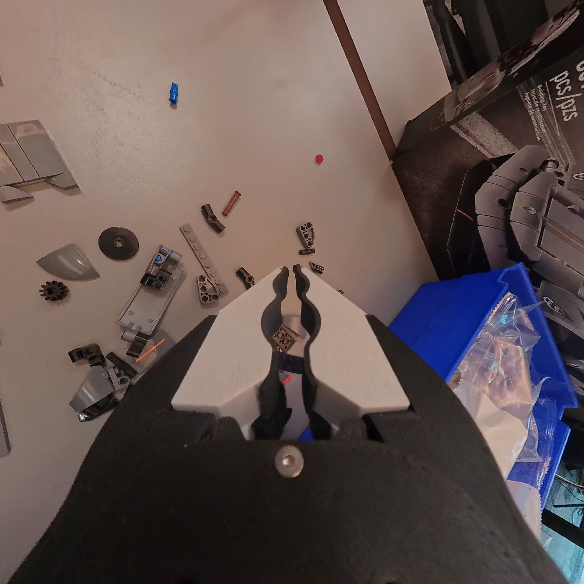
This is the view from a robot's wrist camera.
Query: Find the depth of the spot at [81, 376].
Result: The camera sees the spot at [81, 376] at a depth of 16.9 centimeters.
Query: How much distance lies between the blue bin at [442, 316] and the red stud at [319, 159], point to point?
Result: Going straight from the blue bin at [442, 316] to the red stud at [319, 159] covers 20.2 centimeters.
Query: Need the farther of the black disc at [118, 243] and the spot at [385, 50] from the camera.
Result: For the black disc at [118, 243] versus the spot at [385, 50], the deeper object is the spot at [385, 50].
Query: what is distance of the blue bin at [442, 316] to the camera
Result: The picture puts the blue bin at [442, 316] at a depth of 24.4 centimeters.
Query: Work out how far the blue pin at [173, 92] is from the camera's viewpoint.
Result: From where the picture was taken, the blue pin at [173, 92] is about 19.1 centimeters away.
